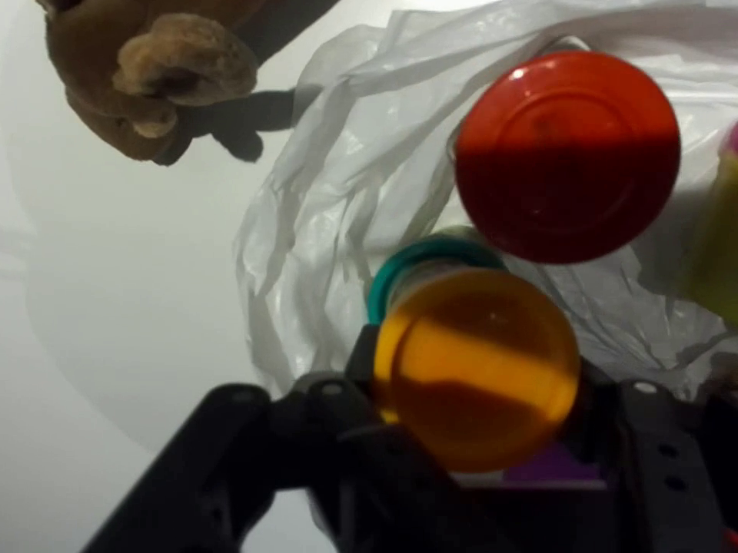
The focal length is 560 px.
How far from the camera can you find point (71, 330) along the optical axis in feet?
1.03

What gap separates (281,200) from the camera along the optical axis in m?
0.20

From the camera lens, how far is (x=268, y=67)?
23.8 cm

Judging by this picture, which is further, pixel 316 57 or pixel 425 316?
pixel 316 57

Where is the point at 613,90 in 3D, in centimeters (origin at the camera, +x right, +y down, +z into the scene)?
(4.7, -3.6, 11.2)

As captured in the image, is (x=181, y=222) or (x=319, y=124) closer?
(x=319, y=124)

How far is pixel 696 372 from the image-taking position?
0.730 ft

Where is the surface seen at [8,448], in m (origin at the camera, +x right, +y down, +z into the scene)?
(-0.234, 0.112, 0.358)

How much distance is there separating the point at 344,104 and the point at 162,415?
21.4 cm

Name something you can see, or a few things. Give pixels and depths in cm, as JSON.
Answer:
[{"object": "round red plastic lid", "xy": [565, 154], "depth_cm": 11.7}]

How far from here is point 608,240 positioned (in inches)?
4.76

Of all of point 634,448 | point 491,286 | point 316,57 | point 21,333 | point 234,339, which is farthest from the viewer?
point 21,333

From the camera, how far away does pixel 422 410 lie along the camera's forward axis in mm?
141

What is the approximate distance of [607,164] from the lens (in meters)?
0.12

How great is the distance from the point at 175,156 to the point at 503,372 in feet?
0.63

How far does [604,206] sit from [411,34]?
0.320 feet

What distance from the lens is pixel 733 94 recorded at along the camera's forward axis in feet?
0.63

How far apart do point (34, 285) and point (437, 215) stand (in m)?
0.23
